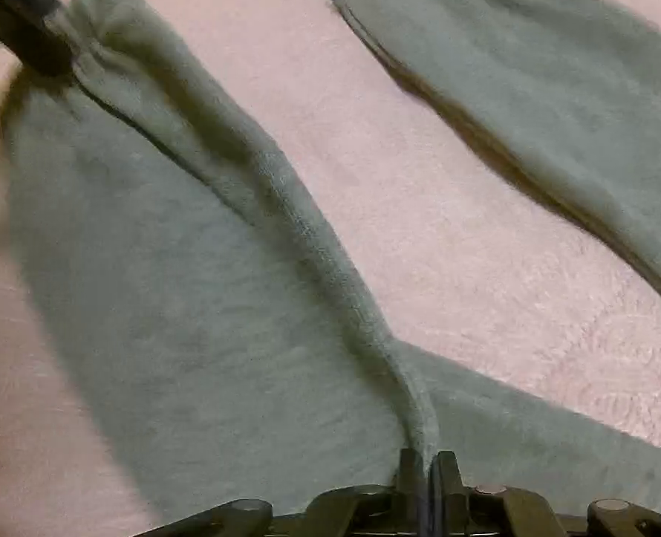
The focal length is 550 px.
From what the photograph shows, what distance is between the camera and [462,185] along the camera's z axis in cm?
25.4

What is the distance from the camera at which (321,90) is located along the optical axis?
0.303 m

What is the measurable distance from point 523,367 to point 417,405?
0.062 meters

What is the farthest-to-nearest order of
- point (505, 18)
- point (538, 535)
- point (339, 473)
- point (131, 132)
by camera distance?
point (505, 18) → point (131, 132) → point (339, 473) → point (538, 535)

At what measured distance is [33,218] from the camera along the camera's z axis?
0.264 meters

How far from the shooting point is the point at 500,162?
10.29 inches

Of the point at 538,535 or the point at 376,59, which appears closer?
the point at 538,535

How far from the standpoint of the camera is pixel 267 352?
182 mm

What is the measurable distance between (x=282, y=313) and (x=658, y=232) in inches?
6.74

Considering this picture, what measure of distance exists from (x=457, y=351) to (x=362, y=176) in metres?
0.099

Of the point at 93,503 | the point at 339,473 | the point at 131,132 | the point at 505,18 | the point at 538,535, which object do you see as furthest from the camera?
the point at 505,18

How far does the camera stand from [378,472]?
151mm

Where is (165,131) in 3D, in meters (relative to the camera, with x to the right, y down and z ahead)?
(-0.080, -0.066, 0.255)

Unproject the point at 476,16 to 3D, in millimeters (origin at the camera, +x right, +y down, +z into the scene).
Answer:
(91, -170, 337)

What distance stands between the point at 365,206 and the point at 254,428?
11.9cm

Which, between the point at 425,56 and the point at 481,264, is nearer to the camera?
the point at 481,264

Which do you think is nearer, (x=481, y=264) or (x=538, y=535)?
(x=538, y=535)

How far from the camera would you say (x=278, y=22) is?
353 mm

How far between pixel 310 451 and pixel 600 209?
0.550 ft

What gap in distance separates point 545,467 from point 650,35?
31.7cm

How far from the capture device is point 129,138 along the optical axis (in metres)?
0.262

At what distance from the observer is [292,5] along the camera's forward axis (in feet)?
1.196

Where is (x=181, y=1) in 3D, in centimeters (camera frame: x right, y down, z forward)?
(-12.1, -20.7, 38.9)
